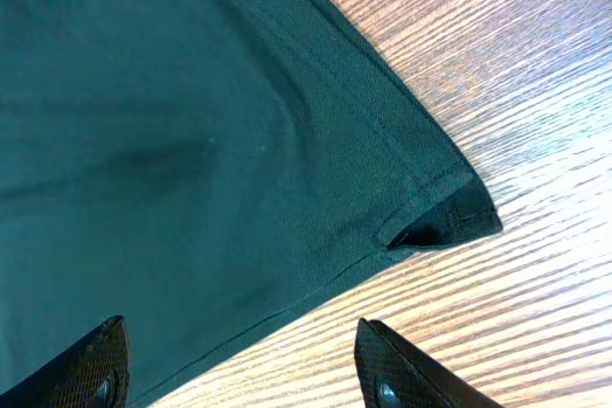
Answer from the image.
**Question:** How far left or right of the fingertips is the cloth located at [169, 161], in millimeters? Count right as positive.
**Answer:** -44

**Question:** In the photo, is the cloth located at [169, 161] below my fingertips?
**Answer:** no

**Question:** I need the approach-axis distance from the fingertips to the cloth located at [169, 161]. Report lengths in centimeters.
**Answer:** 12.0

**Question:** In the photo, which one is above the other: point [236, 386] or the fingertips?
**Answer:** the fingertips

